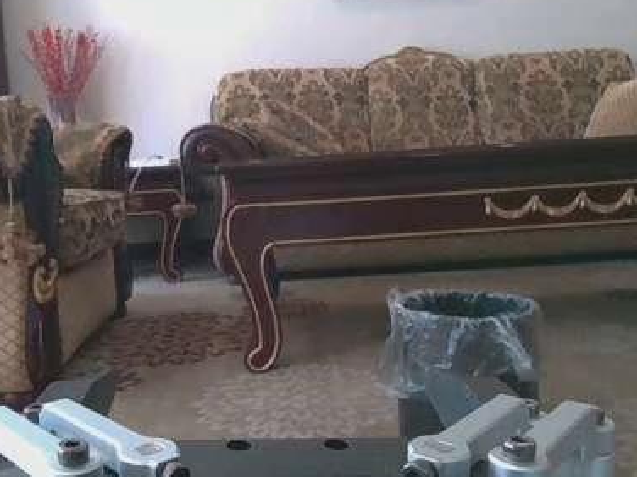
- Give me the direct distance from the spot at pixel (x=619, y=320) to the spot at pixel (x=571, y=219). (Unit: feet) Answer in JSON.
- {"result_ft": 1.7}
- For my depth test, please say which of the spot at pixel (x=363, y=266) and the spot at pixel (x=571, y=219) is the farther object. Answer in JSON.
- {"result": "spot at pixel (x=363, y=266)"}
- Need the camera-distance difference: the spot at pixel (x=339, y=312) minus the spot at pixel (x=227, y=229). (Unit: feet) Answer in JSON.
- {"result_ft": 2.1}
